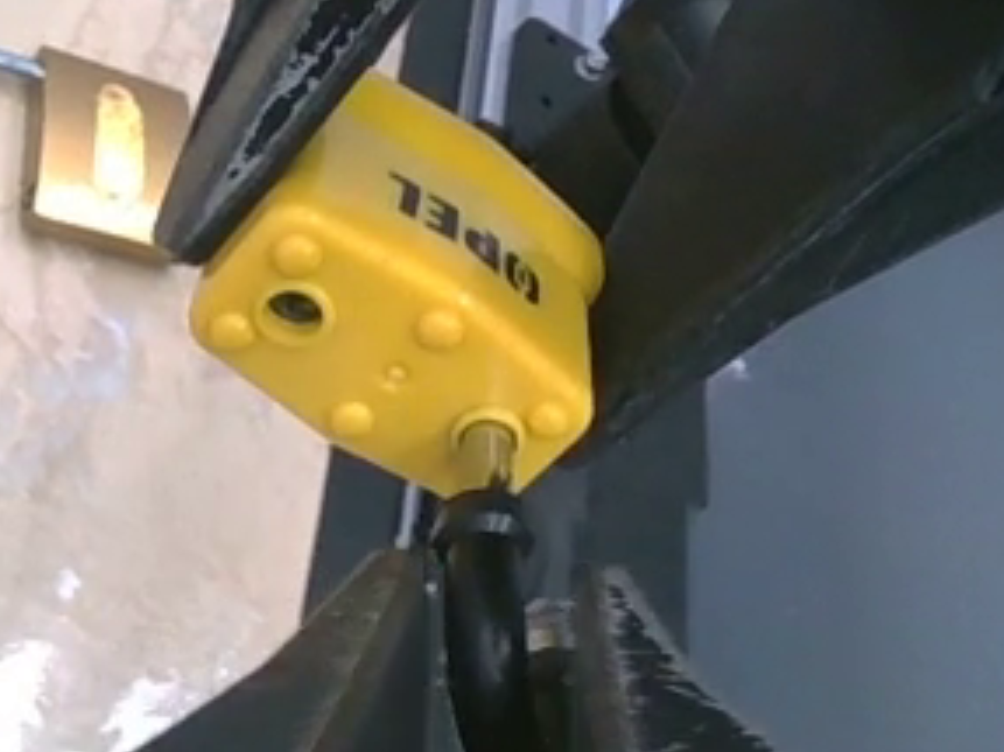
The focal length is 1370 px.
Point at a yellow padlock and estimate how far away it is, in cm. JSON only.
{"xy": [404, 292], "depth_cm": 14.5}
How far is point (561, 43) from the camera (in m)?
0.623
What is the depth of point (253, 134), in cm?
14.0
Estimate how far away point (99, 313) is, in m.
0.419
